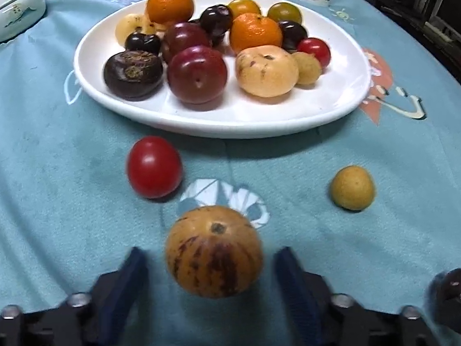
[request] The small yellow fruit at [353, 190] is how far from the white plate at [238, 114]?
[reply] around 3.5 in
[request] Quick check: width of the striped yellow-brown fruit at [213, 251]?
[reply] around 1.5 in
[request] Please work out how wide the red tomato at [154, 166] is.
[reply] around 1.1 in
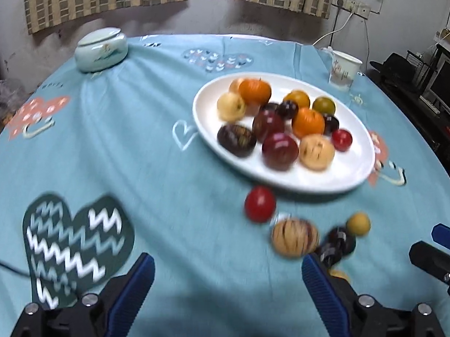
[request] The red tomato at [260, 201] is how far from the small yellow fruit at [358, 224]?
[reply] around 4.3 in
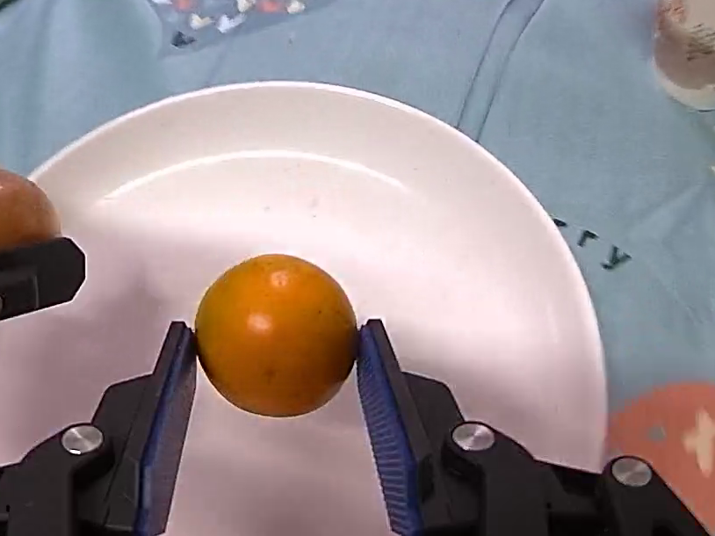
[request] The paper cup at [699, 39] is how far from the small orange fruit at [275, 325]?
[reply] around 9.4 in
